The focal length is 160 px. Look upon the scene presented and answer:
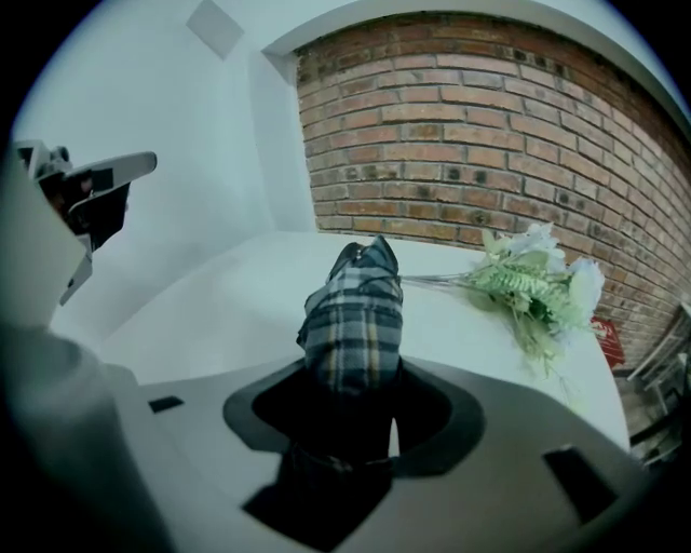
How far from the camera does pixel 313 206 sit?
656 millimetres

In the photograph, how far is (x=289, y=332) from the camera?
0.571 feet

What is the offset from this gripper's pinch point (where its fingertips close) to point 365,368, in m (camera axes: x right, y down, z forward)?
(0.016, -0.007, -0.033)

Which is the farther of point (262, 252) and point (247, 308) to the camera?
point (262, 252)

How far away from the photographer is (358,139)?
44.1cm

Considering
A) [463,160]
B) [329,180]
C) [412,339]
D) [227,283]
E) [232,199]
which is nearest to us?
[412,339]

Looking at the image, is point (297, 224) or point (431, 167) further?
point (297, 224)

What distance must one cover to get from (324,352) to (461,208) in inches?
21.90

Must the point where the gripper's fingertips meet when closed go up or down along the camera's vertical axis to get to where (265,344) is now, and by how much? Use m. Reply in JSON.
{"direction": "down", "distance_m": 0.023}

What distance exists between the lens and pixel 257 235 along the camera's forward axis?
1.707ft

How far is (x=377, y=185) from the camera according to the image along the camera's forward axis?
0.502 m

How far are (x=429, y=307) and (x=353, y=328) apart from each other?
14.2cm

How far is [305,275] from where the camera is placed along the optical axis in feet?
0.886

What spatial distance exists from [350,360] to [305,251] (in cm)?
31.4

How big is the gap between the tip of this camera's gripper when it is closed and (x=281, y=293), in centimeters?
16.2

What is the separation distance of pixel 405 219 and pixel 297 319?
48.6 centimetres

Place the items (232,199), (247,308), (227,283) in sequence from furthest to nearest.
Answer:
1. (232,199)
2. (227,283)
3. (247,308)

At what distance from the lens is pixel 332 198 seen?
0.597 meters

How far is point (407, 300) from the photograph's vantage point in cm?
19.8

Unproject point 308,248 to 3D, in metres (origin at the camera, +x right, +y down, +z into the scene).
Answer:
(-0.091, -0.060, 0.365)

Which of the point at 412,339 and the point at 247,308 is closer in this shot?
the point at 412,339

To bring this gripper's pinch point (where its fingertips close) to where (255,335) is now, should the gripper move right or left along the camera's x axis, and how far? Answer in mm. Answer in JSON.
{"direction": "left", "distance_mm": 103}

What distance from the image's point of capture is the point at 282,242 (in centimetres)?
42.5

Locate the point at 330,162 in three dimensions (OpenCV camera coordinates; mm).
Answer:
(-61, -408, 521)

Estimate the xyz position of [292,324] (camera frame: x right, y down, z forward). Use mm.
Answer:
(-66, 59, 183)

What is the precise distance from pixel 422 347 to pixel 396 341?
0.081 m

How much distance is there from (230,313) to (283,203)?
0.457 m
